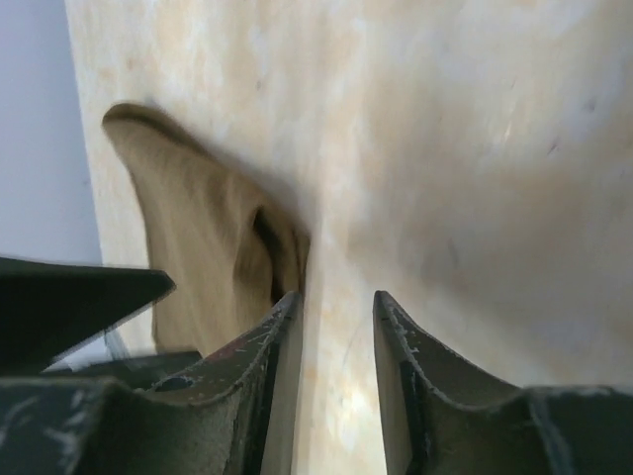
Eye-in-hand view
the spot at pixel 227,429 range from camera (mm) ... 64
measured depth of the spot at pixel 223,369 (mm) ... 82
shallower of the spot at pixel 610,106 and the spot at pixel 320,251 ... spot at pixel 610,106
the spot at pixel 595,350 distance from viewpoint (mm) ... 102
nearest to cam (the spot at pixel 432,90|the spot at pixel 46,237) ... spot at pixel 432,90
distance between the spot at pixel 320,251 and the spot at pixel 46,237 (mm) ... 604
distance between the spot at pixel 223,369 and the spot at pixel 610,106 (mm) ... 99
